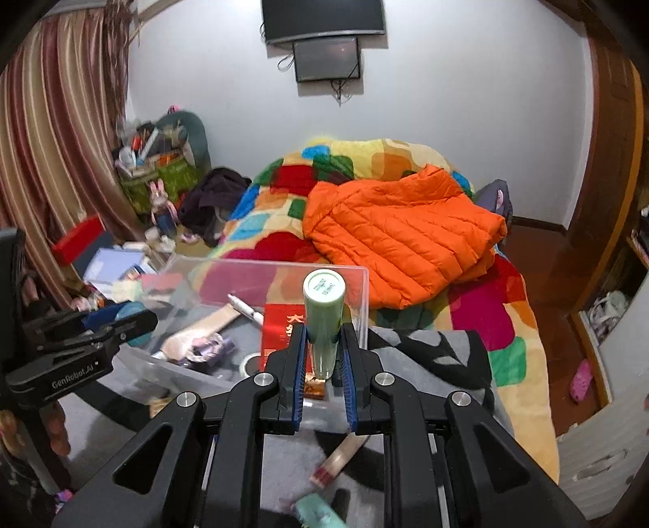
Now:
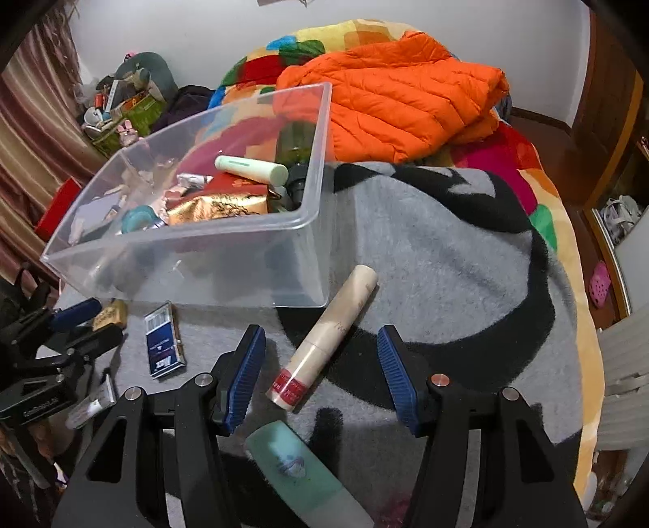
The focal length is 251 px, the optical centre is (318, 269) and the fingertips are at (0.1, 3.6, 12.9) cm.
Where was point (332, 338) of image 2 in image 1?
[350, 451]
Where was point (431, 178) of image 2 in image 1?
[423, 350]
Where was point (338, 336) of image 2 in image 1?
[354, 451]
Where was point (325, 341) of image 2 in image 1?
[346, 453]
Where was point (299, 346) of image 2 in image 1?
[330, 455]
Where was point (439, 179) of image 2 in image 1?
[429, 350]
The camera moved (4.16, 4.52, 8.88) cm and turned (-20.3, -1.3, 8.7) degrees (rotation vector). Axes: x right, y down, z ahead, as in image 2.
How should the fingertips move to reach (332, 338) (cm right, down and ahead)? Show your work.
Same point in image 1: (350, 451)
Lens distortion: too large to triangulate
Estimated depth ≈ 11.3 cm
Right of the camera = (x − centre x) × depth / focal length = (332 − 318) × 11.3 / 251 = 0.6 cm
Down from the camera = (y − centre y) × depth / focal length = (338 − 269) × 11.3 / 251 = 3.1 cm
From the fingertips = (right, down, depth) − fingertips = (0.6, 3.1, 11.3) − (0.1, 3.6, 12.9) = (0.5, -0.5, -1.6) cm
Between the fingers? yes
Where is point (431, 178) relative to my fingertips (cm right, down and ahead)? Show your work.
Same point in image 1: (423, 350)
Lens distortion: too large to triangulate
Estimated depth ≈ 15.7 cm
Right of the camera ≈ 8.0 cm
Down from the camera ≈ -6.4 cm
From the fingertips = (right, down, depth) − fingertips = (8.0, -6.4, 15.7) − (0.1, 3.6, 12.9) = (7.9, -10.0, 2.8) cm
Between the fingers? no
